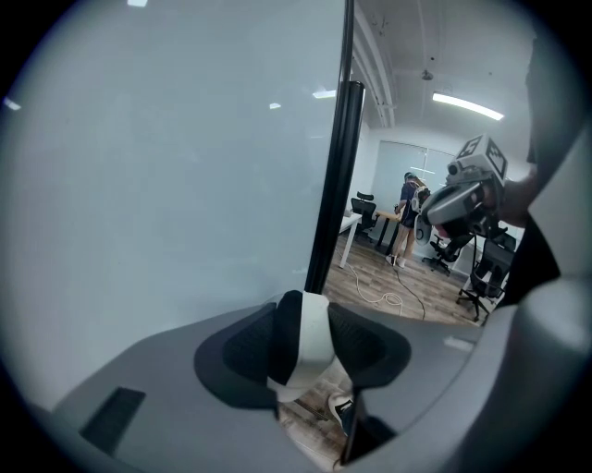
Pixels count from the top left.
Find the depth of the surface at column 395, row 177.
Its depth is about 100.4 inches.
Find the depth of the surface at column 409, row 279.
Its depth is about 69.4 inches.
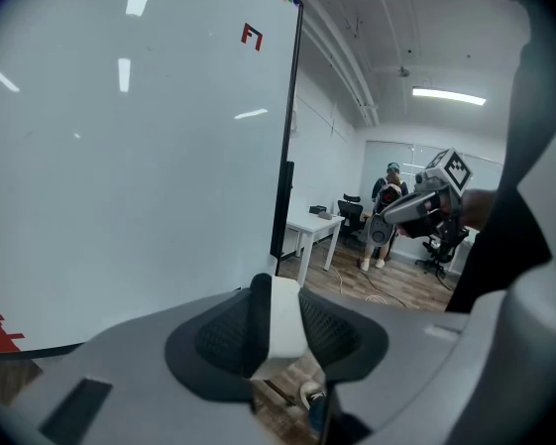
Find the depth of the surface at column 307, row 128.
Its depth is about 68.5 inches.
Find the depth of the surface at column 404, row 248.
Its depth is about 101.1 inches.
